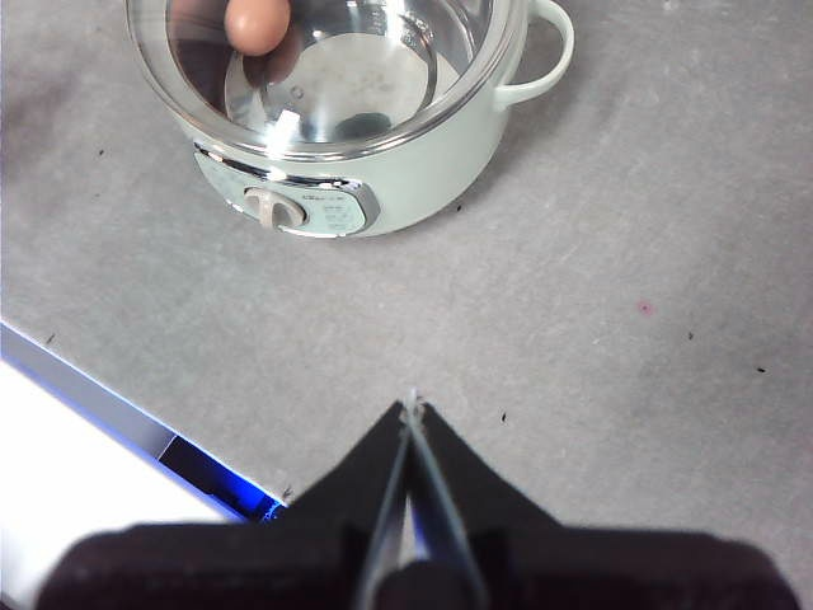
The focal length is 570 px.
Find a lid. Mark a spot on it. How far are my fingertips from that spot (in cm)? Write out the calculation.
Where the fingertips would meet: at (416, 414), depth ≈ 13.4 cm
Lid: at (362, 75), depth ≈ 44.7 cm
Ahead = object depth - fingertip depth = 44.7 - 13.4 = 31.3 cm
Right of the fingertips ≈ -4.2 cm
Down from the fingertips ≈ -20.3 cm
Straight-line distance = √(ahead² + right² + down²) = √(31.3² + (-4.2)² + (-20.3)²) = 37.5 cm
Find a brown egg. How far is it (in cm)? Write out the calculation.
Pixel: (255, 22)
Opposite edges: (225, 27), (286, 27)
Apparent span = 286 - 225 = 61 px
Actual span ≈ 4.2 cm
Distance = focal length · actual span / apparent span = 570 · 4.2 / 61 = 39.2 cm
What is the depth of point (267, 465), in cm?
40.9
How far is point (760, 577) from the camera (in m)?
0.054
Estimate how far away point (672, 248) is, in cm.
43.3
